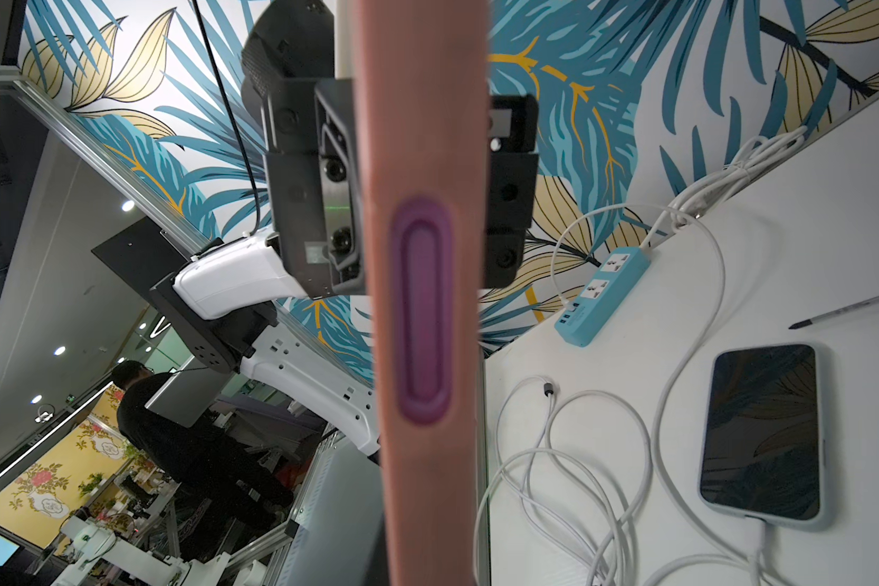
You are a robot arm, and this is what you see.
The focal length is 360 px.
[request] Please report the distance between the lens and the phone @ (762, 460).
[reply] Estimated at 28 centimeters.
